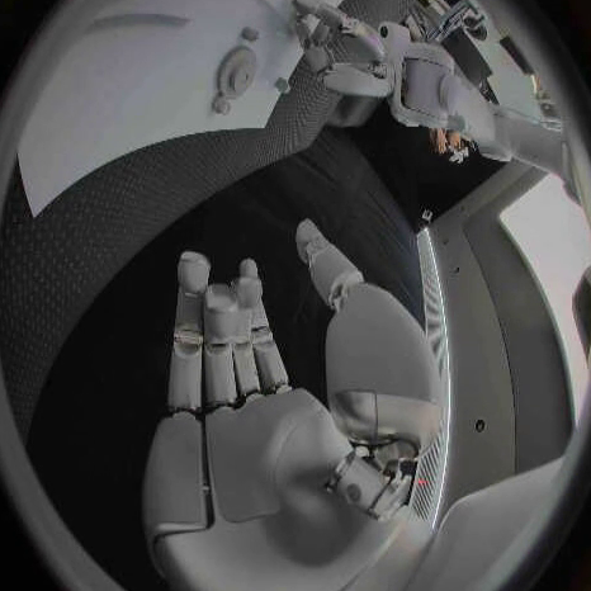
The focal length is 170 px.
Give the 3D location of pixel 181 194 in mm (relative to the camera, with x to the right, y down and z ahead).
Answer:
(-192, -137, 232)

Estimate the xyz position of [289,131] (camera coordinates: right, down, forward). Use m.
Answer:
(-0.015, -0.389, 0.418)

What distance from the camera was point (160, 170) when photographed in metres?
0.16

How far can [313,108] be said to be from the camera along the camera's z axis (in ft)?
1.35

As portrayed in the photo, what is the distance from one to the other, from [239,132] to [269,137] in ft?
0.45

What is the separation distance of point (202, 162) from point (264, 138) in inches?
7.44

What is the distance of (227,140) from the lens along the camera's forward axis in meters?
0.24

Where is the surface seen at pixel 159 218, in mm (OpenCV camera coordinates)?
(-220, -99, 213)

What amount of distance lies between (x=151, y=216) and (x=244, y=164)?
0.795 feet

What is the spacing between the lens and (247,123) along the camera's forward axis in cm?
24.5

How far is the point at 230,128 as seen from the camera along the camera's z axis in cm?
21.7

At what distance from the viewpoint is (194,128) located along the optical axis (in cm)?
15.8

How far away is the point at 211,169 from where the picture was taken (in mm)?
259

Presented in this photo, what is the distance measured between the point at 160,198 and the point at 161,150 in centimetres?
6.9

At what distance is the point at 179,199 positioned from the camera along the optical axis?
23.4 cm

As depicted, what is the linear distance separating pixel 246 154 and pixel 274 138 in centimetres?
10.9

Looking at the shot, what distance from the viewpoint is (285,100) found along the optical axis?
0.28 metres
